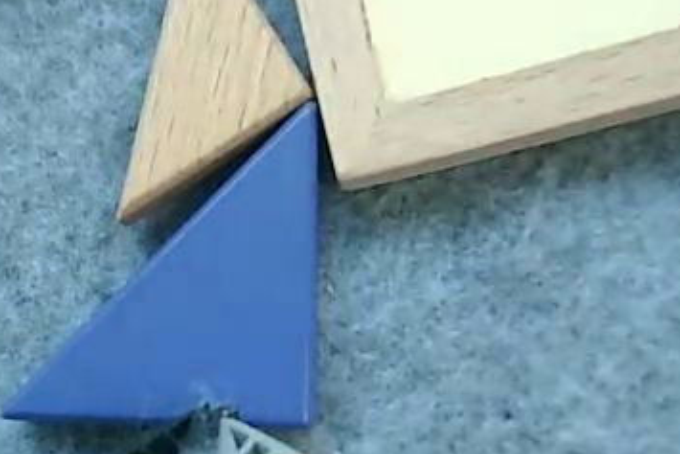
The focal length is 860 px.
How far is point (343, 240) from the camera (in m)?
0.129
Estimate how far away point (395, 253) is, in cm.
12.8
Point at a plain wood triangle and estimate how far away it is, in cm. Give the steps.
Pixel: (213, 71)
Opposite edges: (154, 62), (309, 99)
Span in the image = sqrt((309 - 154)^2 + (99 - 62)^2) = 159 px
Physical span ≈ 2.3 cm
Distance from the camera = focal length * physical span / span in the image = 860 * 2.3 / 159 = 12.4 cm
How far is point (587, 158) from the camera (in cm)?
12.4
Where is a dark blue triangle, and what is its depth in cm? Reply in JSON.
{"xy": [213, 315], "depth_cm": 12.2}
